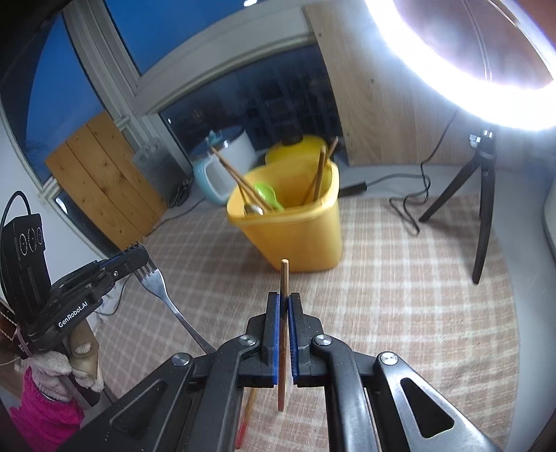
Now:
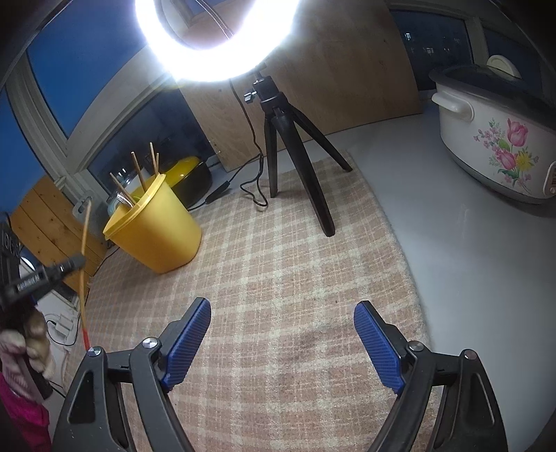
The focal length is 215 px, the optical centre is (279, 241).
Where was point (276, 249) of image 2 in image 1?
[435, 284]
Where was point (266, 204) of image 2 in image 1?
[417, 229]
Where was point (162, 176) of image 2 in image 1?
[335, 167]
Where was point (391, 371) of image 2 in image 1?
on the gripper
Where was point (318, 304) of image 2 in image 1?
[468, 344]
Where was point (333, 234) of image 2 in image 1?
[478, 282]
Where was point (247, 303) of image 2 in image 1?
[412, 334]
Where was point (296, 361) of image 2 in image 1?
[449, 388]
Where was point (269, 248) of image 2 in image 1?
[429, 282]
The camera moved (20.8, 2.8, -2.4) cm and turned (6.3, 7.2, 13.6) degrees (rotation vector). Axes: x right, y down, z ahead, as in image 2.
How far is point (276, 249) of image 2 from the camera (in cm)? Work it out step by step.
Match in image 1: (435, 284)
Lens distortion: too large to triangulate
Depth by eye ≈ 28.9 cm
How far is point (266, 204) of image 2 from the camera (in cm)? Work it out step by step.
Match in image 1: (417, 229)
Lens distortion: too large to triangulate
Depth by eye ≈ 36.2 cm
